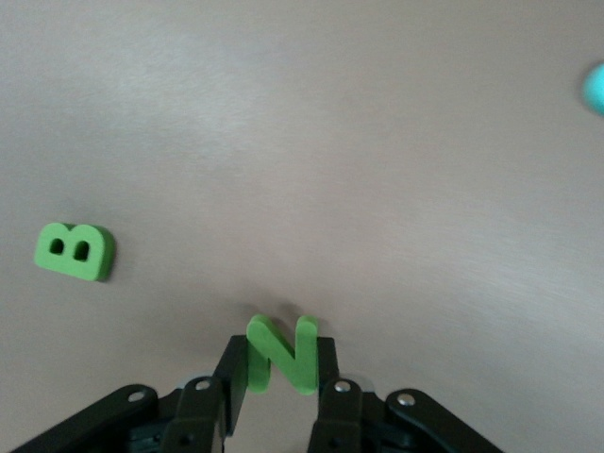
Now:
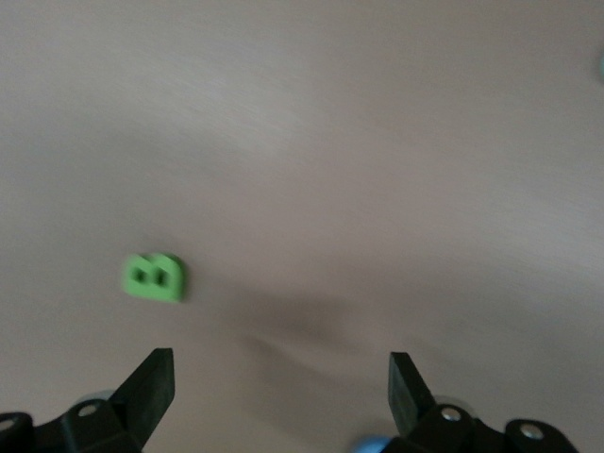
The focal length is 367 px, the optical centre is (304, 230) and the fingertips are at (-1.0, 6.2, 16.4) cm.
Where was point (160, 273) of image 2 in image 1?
[82, 245]
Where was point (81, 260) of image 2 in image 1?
out of view
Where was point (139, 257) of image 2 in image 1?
[62, 226]
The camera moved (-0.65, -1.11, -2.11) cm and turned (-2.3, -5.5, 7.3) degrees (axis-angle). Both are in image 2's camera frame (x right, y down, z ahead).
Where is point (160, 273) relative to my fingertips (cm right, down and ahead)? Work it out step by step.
Same point in image 1: (82, 245)
Lens distortion: small
With the camera's turn undone = (82, 245) rotated by (2.3, 5.5, -7.3) degrees = (130, 254)
Disparity in x = 130 - 160 = -30 px
Pixels from centre = 130 - 304 = -174 px
Depth = (focal length * move right - pixels from centre * move ahead) / disparity = (367 * (-0.65) - (-174) * (-2.11)) / (-30) = (-238.55 - 367.14) / (-30) = -605.69 / (-30) = 20.2 cm
Right of the camera = (x - centre x) * depth / focal length = (160 - 304) * 20.2 / 367 = -7.9 cm
Down from the camera = (y - centre y) * depth / focal length = (273 - 230) * 20.2 / 367 = 2.4 cm
From the fingertips = (right, down, depth) - fingertips = (-7.9, 2.4, 20.2) - (-1.0, 6.2, 16.4) = (-6.9, -3.8, 3.8) cm
Would the fingertips close on that exact spot? no
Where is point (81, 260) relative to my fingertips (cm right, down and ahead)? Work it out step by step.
Same point in image 1: out of view, so can't triangulate
Depth by eye: about 20.9 cm
Right of the camera: about -12.9 cm
Down from the camera: about 1.7 cm
From the fingertips = (right, down, depth) - fingertips = (-12.9, 1.7, 20.9) - (-1.0, 6.2, 16.4) = (-11.9, -4.5, 4.5) cm
Would the fingertips close on that exact spot? no
